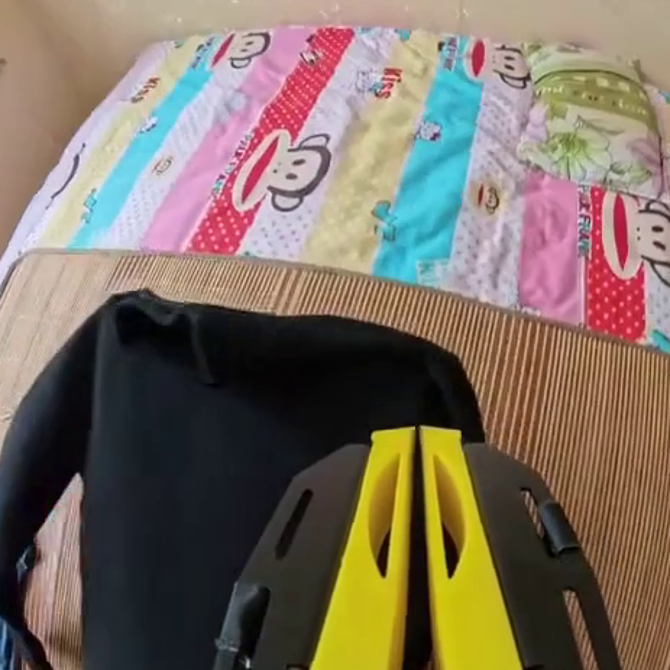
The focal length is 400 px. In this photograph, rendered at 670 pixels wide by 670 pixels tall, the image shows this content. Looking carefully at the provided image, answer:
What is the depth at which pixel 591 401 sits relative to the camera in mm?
568

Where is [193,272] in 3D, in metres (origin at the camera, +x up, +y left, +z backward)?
(0.133, 0.287, -0.817)

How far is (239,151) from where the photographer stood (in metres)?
0.962

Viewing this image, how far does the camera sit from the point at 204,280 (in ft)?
2.631

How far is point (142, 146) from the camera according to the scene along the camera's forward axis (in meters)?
1.066

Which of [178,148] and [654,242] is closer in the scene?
[654,242]

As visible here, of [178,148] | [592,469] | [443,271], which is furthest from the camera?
[178,148]

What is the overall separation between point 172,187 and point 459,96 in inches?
28.48

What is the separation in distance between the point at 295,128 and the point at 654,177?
83.8 cm

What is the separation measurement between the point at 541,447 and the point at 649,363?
26.9 cm

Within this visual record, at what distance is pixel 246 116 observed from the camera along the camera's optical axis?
1.023 m

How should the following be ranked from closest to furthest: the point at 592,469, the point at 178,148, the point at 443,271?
the point at 592,469, the point at 443,271, the point at 178,148

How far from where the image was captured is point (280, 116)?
99.4 centimetres

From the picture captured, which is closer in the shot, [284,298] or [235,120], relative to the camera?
[284,298]

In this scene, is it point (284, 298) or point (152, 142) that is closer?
point (284, 298)

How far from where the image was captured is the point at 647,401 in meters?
0.546

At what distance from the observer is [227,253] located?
0.820 meters

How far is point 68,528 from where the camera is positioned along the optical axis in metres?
0.646

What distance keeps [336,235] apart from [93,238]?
630mm

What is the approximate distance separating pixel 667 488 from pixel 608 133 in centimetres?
78.6

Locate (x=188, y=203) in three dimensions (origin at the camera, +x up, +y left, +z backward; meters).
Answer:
(0.311, 0.339, -0.917)

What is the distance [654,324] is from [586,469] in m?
0.327

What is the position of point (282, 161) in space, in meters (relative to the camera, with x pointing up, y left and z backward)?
(0.398, 0.127, -0.913)
